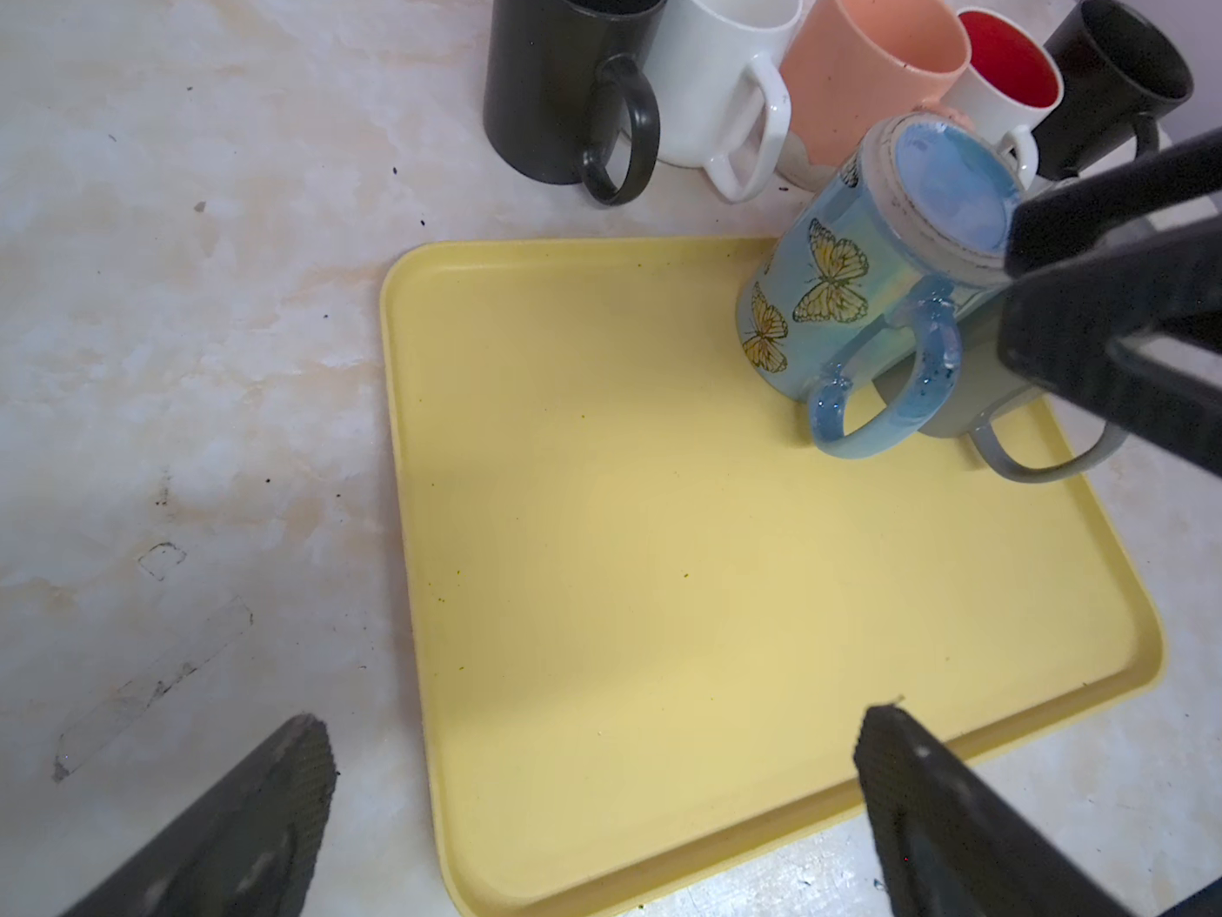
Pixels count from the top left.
Prompt: To reach the matte black ceramic mug at (1125,70), which vertical direction in the picture must the yellow tray at (678,585) travel?
A) up
B) down
Response: A

Prompt: Which is it in the photo: is the blue butterfly mug at (881,266) to the left or to the right of the yellow tray at (678,585)?
A) right
B) left
Response: A

Prompt: When the matte black ceramic mug at (1125,70) is moved to the blue butterfly mug at (881,266), does it go right or left in the photo?
A) left
B) right
Response: A

Prompt: The matte black ceramic mug at (1125,70) is staying where it is; to get the blue butterfly mug at (881,266) there, must it go farther from the camera or closer to it?
A) closer
B) farther
Response: B

Prompt: In camera depth, does carrying the matte black ceramic mug at (1125,70) to the yellow tray at (678,585) take it farther from the lens or closer to the lens?
A) farther
B) closer
Response: B

Prompt: Hey, quick question: would the blue butterfly mug at (881,266) be too wide for the gripper if the fingers open to 10 cm?
A) Yes
B) No
Response: B

Prompt: In the image, is the yellow tray at (678,585) down or up with respect to the blue butterfly mug at (881,266)?
A) up
B) down
Response: B

